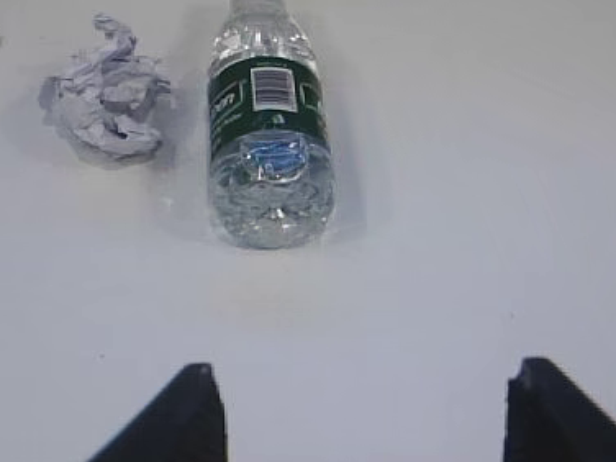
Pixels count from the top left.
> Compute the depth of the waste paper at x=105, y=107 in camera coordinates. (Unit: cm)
41.6 cm
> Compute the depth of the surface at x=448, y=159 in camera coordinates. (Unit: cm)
45.7 cm
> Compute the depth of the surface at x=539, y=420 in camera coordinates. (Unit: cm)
9.9 cm
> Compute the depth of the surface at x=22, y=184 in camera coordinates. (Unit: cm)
43.2 cm
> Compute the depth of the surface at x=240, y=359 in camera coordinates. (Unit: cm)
37.4 cm
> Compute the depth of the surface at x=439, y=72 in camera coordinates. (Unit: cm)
50.2 cm
